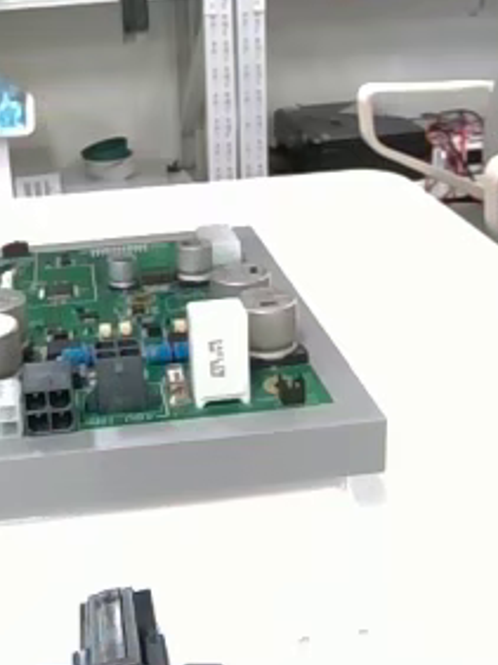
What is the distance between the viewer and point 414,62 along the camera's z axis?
2817mm

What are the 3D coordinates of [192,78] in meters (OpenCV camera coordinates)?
(-0.161, -0.717, 2.571)

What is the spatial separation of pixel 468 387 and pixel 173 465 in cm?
37.0

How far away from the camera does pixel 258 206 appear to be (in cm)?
90.1

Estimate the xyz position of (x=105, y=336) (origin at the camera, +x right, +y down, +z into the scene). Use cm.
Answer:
(-4.4, 0.1, 27.9)

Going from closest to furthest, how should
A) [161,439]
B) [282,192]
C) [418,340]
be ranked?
[161,439], [418,340], [282,192]

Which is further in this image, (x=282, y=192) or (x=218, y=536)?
(x=282, y=192)

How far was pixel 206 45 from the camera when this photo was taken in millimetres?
2371

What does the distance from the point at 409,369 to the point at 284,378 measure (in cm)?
35.5

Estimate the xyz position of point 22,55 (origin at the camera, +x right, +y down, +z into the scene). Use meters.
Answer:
(-0.640, -0.787, 2.532)

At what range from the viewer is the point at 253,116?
8.096ft

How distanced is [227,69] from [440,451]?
2.050 meters

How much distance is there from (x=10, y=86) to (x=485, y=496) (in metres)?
2.217

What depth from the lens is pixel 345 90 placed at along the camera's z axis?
2.807 m

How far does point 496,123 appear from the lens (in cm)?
158.7

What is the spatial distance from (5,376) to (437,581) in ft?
0.768

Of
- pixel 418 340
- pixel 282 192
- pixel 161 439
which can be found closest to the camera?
pixel 161 439

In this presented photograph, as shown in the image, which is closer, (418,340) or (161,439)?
(161,439)

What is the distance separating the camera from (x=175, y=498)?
0.786ft

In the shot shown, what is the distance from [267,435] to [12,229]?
0.676 metres

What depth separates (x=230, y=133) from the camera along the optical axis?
2.473 meters

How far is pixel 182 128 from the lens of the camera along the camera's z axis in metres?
2.767

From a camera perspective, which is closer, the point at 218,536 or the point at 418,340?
the point at 218,536
